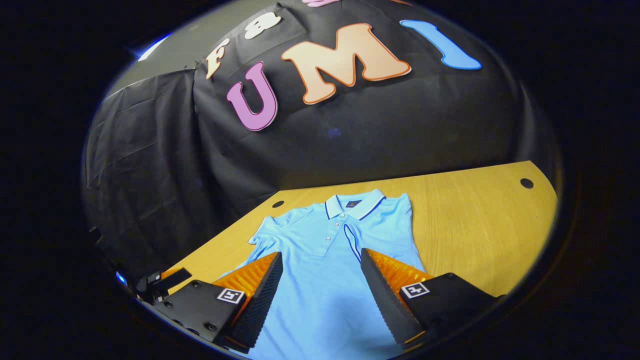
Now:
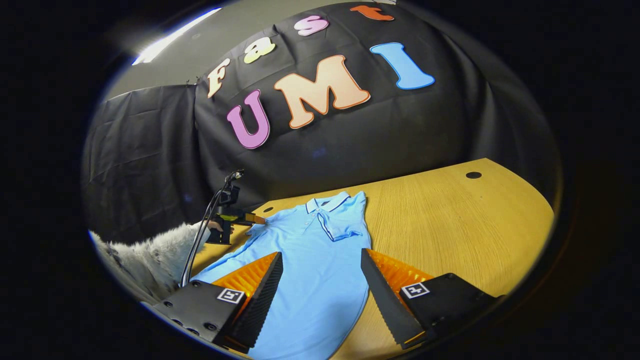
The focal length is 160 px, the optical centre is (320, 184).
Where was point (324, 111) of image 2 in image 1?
[350, 82]
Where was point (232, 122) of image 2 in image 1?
[233, 102]
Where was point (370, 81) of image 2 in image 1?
[407, 54]
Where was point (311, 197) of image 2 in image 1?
[332, 191]
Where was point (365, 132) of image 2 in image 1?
[405, 112]
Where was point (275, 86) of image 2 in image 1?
[282, 56]
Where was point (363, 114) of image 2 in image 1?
[401, 89]
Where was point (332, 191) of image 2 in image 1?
[357, 184]
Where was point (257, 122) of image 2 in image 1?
[262, 98]
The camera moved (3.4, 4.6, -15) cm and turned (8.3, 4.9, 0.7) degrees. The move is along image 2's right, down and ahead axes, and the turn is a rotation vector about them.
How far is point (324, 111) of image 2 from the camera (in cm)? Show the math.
In image 1: (350, 82)
Lens distortion: too large to triangulate
Estimated depth ≈ 57.7 cm
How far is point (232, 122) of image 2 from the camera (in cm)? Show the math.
In image 1: (233, 102)
Lens distortion: too large to triangulate
Estimated depth ≈ 74.1 cm
